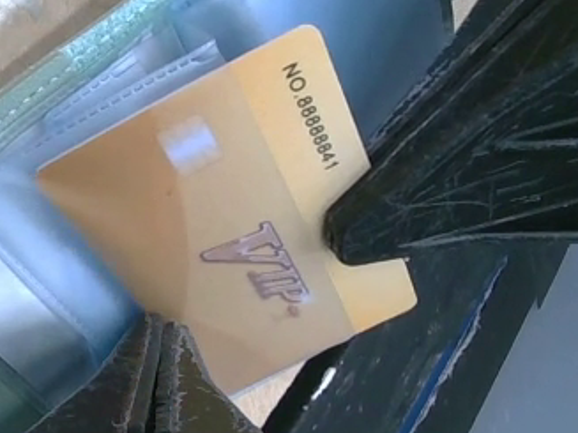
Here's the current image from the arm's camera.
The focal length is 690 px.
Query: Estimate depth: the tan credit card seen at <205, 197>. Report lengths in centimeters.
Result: 13.6
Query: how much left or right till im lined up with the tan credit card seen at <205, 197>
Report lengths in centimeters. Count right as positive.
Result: +1.0
